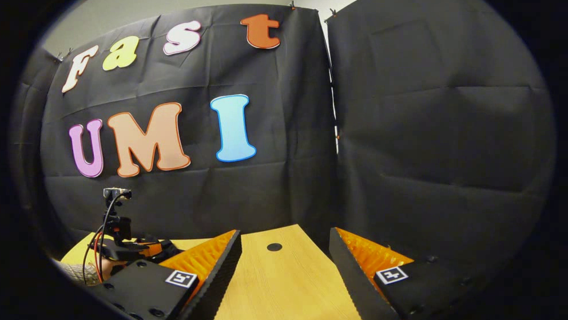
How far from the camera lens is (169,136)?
0.641 metres

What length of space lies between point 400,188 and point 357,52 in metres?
0.749

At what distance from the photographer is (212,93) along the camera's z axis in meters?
0.694

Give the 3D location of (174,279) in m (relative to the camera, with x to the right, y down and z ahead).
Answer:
(-0.051, 0.064, 0.060)

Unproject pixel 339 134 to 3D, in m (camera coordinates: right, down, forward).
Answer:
(0.281, -0.145, 0.917)

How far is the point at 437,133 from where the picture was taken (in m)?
0.487

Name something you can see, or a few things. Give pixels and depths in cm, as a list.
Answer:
- desk (284, 293): 35.5 cm

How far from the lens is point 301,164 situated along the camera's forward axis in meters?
0.811

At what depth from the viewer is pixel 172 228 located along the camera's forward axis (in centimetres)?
64.9

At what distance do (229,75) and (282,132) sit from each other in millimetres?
366

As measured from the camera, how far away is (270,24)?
752mm

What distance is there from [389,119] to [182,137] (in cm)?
83.0

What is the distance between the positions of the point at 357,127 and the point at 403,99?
0.274 metres

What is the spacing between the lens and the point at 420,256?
1.705 feet

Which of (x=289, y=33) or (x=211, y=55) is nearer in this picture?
(x=211, y=55)

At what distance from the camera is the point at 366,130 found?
0.771 metres
